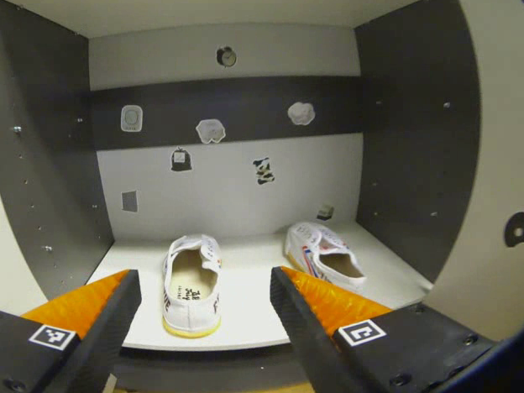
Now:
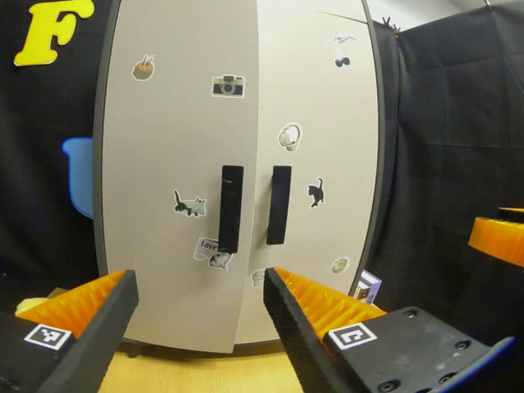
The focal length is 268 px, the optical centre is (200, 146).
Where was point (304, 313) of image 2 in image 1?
on the gripper
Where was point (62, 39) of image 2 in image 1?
out of view
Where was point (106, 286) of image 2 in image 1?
on the gripper
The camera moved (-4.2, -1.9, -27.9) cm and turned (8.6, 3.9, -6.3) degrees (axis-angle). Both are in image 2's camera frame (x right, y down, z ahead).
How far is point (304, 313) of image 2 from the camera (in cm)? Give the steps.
Match in image 1: it moves with the camera, so can't triangulate
Estimated depth ≈ 8.8 cm
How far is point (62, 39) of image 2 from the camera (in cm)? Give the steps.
Match in image 1: out of view, so can't triangulate
Estimated depth ≈ 84.0 cm
